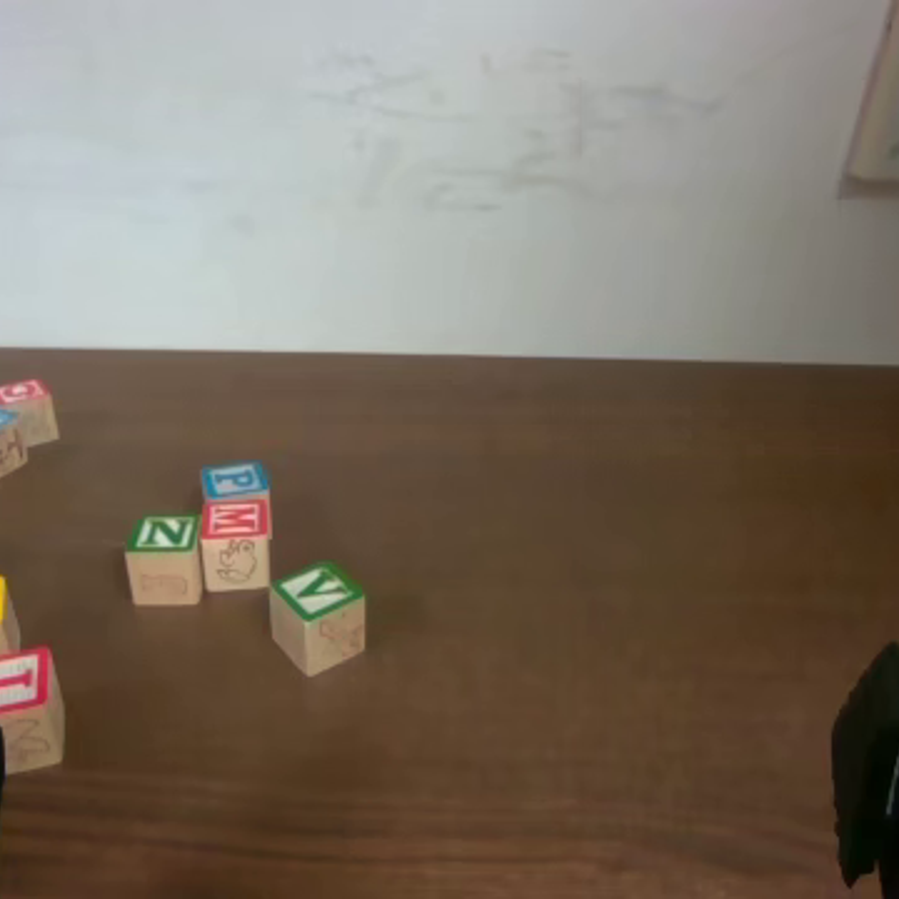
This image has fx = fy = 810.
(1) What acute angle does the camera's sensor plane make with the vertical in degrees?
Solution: 29
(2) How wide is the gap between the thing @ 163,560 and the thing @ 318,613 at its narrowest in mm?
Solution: 43
